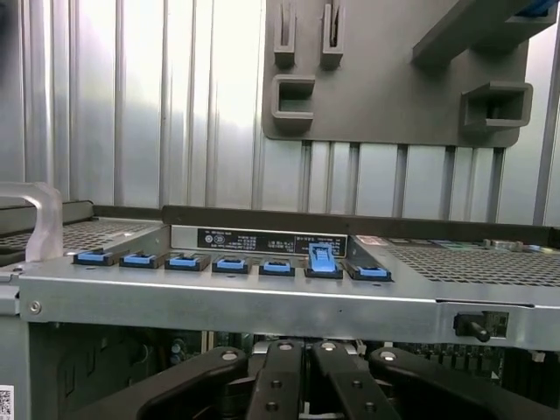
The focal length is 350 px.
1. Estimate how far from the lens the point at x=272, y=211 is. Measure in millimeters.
282 mm
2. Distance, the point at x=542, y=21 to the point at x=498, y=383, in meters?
0.279 m
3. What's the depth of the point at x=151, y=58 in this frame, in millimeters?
288 mm
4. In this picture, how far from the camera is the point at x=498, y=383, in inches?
11.2 in
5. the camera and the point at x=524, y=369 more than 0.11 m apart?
Yes
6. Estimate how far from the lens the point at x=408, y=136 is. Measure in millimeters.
283 mm
